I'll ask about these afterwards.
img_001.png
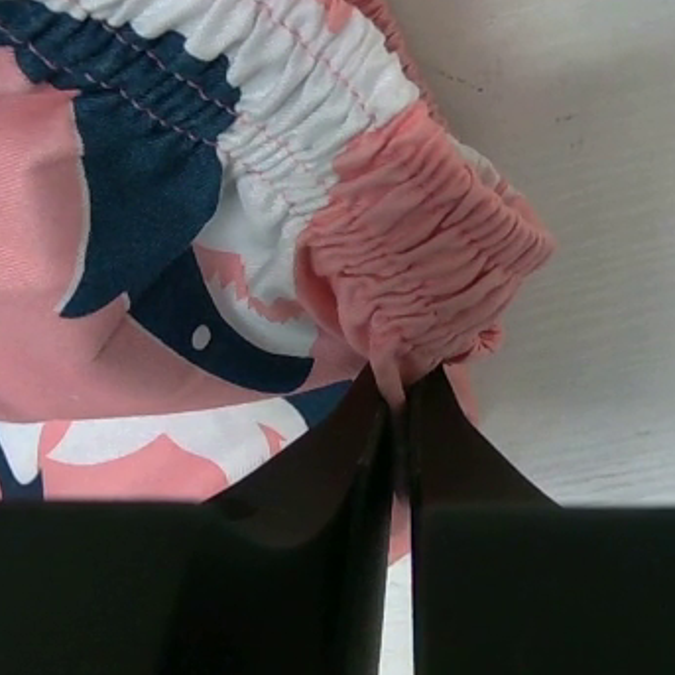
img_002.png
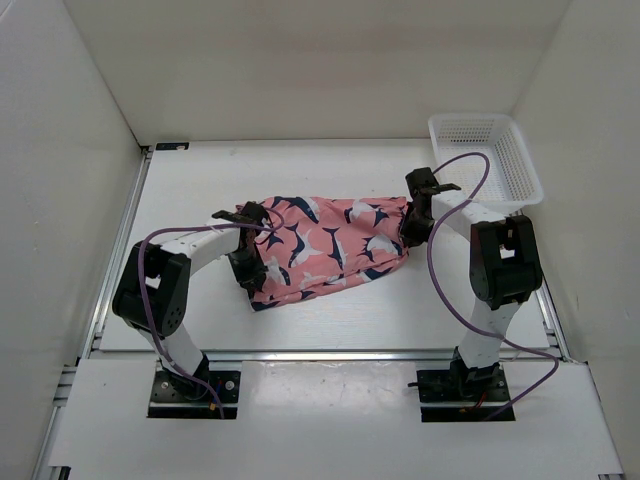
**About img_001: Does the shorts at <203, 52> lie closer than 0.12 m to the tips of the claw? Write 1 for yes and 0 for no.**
1

